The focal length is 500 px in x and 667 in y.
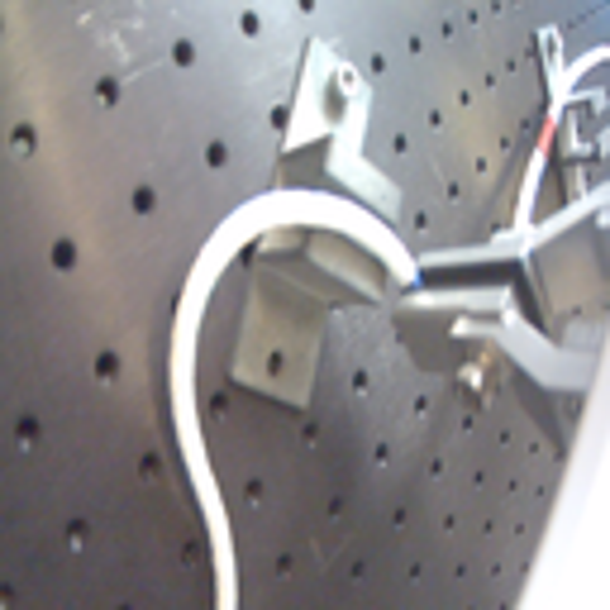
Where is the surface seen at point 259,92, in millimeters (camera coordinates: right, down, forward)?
(-16, -51, 150)

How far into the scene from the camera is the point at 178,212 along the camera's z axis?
136 millimetres

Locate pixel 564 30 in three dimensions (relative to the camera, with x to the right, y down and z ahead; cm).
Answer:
(16.9, -13.8, 28.3)

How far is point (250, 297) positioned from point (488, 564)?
172 millimetres

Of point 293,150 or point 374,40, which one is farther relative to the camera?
point 374,40

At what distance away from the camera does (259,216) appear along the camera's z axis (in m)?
0.12

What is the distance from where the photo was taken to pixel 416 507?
0.20 metres

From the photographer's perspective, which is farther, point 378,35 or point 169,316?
point 378,35

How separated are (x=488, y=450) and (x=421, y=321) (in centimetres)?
13.0

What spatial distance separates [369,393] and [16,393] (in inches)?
4.62

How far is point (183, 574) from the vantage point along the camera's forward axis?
0.14 meters

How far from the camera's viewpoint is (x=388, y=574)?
189 mm

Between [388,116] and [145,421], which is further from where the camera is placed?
[388,116]

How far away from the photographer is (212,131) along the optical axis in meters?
0.14

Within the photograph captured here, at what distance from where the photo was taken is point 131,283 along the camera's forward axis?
5.04 inches

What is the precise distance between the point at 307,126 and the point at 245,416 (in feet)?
0.23

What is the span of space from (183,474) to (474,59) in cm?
18.7

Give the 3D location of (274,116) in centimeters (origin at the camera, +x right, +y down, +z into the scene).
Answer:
(-1.2, -4.8, 16.2)

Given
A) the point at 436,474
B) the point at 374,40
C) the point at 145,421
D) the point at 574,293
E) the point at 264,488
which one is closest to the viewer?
the point at 574,293

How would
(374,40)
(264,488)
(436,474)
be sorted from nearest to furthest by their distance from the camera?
(264,488) → (374,40) → (436,474)

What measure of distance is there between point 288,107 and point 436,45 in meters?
0.08

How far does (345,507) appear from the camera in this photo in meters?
0.17

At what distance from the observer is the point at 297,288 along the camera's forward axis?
15.6 centimetres
